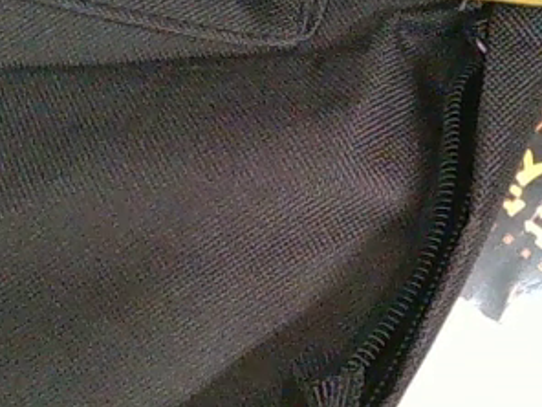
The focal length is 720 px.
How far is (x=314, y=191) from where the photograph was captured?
0.113m

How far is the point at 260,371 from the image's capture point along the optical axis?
113 mm

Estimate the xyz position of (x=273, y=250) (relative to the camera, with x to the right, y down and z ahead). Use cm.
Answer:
(0.0, 0.7, 11.3)

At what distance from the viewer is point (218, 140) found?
112 mm

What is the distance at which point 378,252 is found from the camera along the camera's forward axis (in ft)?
0.389

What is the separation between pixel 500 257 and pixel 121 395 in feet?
0.618

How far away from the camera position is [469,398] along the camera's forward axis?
0.271 meters

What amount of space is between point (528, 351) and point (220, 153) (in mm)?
199

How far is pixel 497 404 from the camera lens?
0.890 feet

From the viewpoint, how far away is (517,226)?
0.853 ft

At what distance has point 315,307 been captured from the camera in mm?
116

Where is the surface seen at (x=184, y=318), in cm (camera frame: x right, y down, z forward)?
(-1.3, 1.7, 10.8)

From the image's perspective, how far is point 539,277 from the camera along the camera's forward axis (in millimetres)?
260

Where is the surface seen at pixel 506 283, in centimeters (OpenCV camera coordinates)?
(8.6, 2.9, 26.0)
